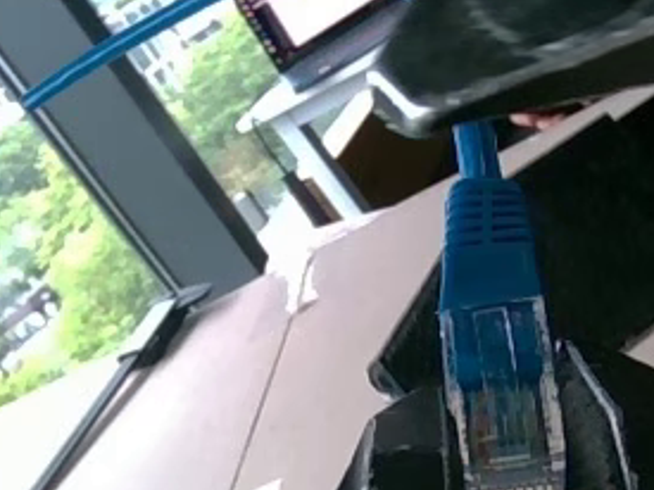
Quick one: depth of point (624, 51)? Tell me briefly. Judging by eye, point (624, 51) is 0.064 metres from the camera.
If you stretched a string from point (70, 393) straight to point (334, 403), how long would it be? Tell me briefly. The distance separating point (70, 393) and point (334, 403) is roughly 0.314 metres.
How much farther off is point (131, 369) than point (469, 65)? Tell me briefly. Depth-wise, point (131, 369) exceeds point (469, 65) by 0.606 metres.
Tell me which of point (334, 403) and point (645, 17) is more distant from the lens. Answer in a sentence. Of point (334, 403) and point (645, 17), the more distant from the viewpoint is point (334, 403).
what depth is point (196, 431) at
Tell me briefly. The camera sees point (196, 431) at a depth of 0.532 metres.
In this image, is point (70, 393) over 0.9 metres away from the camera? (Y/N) N
